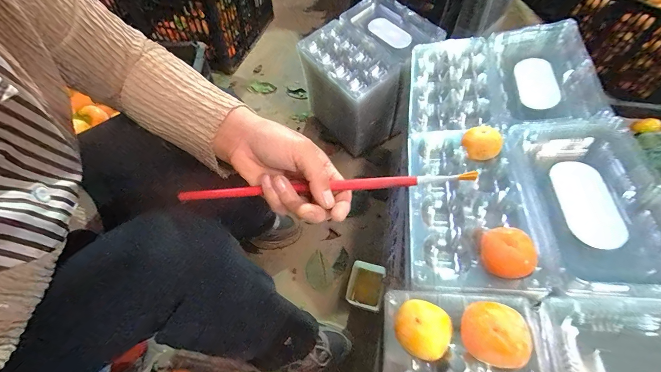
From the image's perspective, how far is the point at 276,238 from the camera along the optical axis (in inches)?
28.34

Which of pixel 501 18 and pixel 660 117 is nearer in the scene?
pixel 660 117

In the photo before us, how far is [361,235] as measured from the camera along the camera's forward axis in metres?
0.773

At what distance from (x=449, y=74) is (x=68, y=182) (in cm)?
62.0

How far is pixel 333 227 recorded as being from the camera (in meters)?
0.782

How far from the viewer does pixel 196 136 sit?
29.0 centimetres

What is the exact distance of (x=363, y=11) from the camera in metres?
0.807

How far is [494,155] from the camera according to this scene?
16.98 inches

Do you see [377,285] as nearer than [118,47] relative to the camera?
No

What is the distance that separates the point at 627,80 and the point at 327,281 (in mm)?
1401

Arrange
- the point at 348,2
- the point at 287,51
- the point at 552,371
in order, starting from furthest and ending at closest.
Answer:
the point at 348,2, the point at 287,51, the point at 552,371

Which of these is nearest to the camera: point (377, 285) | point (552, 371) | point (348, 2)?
point (552, 371)

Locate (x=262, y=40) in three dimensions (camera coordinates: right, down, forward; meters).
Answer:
(-0.300, -0.640, 1.274)

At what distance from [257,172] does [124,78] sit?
0.190 meters

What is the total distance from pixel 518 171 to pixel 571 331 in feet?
0.746

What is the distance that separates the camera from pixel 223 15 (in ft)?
3.341

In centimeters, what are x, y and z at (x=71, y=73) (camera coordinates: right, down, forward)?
(-24.8, -10.8, 27.8)

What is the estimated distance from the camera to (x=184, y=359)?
586 mm

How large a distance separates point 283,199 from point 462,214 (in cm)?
26.2

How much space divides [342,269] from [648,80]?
1351mm

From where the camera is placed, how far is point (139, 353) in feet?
1.898

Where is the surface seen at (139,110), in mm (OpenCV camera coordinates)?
(-209, -82, 316)

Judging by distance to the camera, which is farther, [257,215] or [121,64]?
[257,215]
